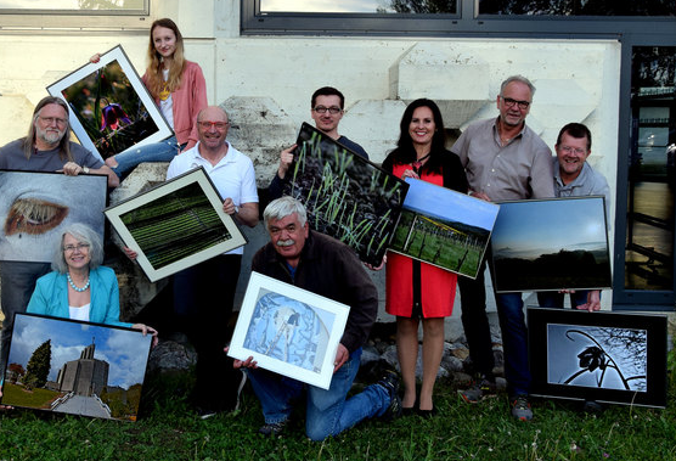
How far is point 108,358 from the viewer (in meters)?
3.93

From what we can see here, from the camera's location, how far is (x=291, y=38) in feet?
21.6

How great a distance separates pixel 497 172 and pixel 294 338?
5.70ft

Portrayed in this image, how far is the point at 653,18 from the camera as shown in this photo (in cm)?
677

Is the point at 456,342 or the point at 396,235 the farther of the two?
the point at 456,342

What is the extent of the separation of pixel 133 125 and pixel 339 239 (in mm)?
1778

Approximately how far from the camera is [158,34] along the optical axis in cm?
459

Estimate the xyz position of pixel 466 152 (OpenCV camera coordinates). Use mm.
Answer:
(846, -514, 4595)

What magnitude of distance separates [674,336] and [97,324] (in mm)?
4849

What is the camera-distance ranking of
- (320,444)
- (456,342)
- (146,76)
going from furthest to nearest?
(456,342)
(146,76)
(320,444)

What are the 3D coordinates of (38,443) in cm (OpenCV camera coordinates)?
(-156, 111, 358)

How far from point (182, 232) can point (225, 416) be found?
3.71 ft

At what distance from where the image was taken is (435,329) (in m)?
4.23

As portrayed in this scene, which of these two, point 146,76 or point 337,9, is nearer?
point 146,76

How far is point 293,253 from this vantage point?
3.73 meters

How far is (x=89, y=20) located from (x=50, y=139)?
117 inches

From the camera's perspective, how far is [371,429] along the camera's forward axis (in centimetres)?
399

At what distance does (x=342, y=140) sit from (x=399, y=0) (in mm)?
3007

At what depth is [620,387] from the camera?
433 cm

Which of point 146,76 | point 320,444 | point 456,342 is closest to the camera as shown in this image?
point 320,444

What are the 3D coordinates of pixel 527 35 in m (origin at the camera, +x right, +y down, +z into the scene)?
(1.83, -1.88, 6.75)

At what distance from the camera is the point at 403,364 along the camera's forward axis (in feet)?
14.2

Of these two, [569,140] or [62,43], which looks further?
[62,43]
